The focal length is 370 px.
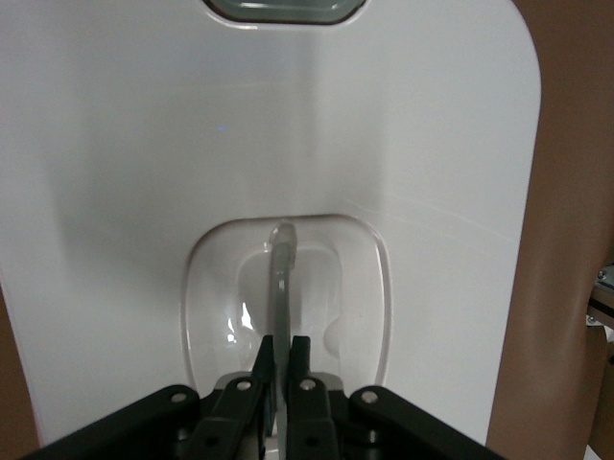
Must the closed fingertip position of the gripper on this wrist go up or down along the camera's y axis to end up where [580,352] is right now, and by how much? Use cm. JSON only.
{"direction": "down", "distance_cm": 9.0}

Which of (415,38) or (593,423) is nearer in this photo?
(415,38)

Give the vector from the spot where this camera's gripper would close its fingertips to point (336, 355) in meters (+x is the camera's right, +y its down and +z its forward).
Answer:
(0.024, 0.000, 0.028)

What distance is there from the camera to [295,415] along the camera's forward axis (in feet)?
0.320

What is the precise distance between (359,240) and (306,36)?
0.094m

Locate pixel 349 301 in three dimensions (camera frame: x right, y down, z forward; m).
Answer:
(0.020, 0.034, 0.190)

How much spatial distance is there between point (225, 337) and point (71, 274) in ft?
0.252

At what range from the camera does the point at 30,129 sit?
5.69 inches

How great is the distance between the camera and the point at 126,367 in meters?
0.181

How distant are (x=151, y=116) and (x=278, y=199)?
2.56 inches

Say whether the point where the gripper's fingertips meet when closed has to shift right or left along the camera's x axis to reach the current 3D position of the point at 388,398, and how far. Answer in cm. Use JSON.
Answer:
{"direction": "right", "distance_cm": 3.3}

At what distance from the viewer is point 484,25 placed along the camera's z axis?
15.4 centimetres

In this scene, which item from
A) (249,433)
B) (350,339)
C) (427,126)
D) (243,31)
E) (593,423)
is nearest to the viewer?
(249,433)

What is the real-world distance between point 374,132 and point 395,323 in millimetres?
98

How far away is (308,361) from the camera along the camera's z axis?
5.46 inches

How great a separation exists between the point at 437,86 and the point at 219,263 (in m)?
0.129

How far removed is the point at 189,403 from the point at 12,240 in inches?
4.32

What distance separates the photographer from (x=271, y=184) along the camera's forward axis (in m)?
0.171

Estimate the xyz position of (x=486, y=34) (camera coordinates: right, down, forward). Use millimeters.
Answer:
(74, -84, 155)

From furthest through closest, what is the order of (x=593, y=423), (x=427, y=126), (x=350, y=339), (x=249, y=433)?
1. (x=593, y=423)
2. (x=350, y=339)
3. (x=427, y=126)
4. (x=249, y=433)

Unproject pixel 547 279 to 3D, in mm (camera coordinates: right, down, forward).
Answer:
(287, 55, 447)

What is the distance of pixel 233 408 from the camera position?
10.2cm

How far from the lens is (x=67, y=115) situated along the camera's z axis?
0.487 ft

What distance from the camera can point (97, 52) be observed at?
144 millimetres

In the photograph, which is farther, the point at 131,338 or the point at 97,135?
the point at 131,338

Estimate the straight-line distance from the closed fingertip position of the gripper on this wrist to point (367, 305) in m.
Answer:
0.055
